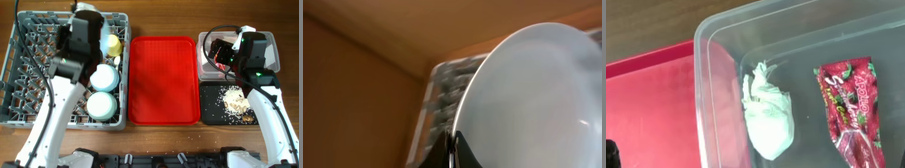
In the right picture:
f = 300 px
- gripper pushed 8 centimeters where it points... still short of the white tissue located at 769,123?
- Yes.
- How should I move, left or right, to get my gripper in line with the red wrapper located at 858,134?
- Right.
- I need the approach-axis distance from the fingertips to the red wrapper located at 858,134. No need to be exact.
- 0.13 meters.
